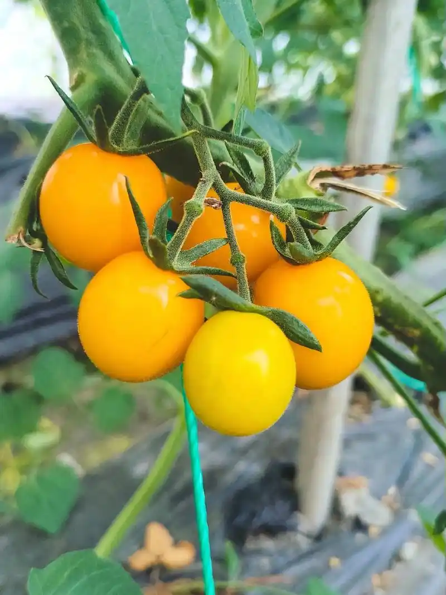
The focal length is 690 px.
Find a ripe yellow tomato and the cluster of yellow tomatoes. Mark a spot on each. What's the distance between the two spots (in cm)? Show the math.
Ripe yellow tomato: at (321, 316), depth ~ 15.6 cm
Cluster of yellow tomatoes: at (175, 323), depth ~ 14.9 cm
Difference in the image plane ~ 3.3 cm
Depth difference = 15.6 - 14.9 = 0.7 cm
Distance = sqrt(difference in the image plane**2 + depth difference**2) = sqrt(3.3**2 + 0.7**2) = 3.4 cm
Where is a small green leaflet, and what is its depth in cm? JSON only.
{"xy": [246, 87], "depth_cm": 16.3}
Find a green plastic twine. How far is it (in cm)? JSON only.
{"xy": [189, 412], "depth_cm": 20.2}
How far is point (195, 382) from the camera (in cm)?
14.5
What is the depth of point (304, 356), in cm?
15.9
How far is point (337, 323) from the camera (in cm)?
15.7
